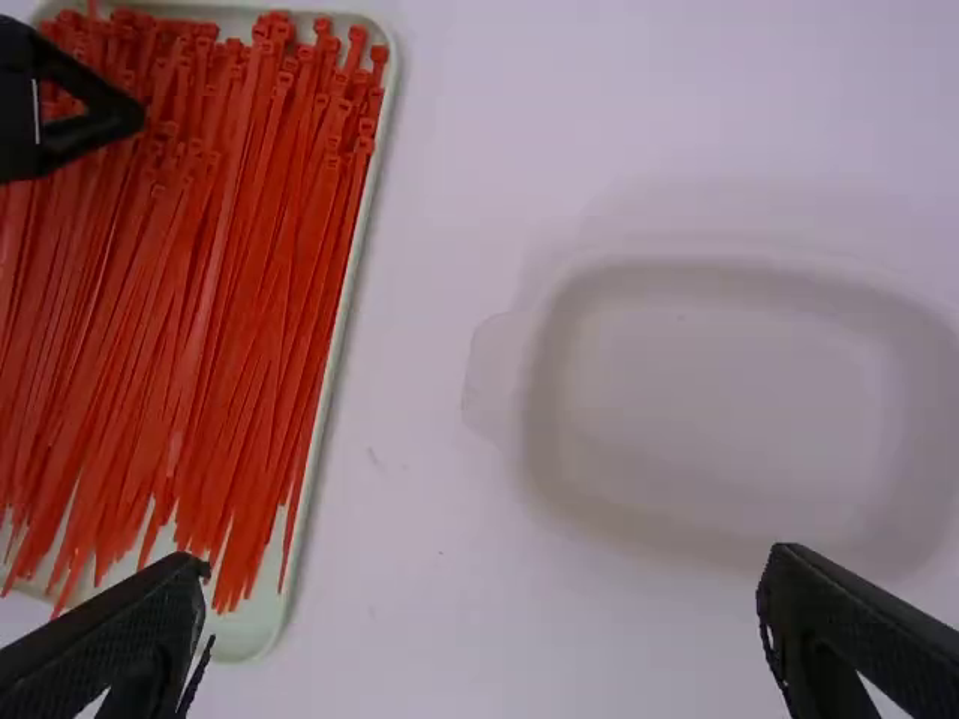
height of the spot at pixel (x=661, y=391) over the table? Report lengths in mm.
0 mm
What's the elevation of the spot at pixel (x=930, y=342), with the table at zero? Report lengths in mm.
26 mm
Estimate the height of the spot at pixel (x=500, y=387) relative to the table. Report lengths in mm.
42 mm
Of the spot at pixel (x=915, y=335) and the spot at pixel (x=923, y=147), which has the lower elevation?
the spot at pixel (x=923, y=147)
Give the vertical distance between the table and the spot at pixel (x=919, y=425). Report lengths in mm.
15 mm
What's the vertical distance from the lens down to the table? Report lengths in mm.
308 mm
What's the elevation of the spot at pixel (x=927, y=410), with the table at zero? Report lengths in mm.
18 mm
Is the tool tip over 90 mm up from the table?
yes
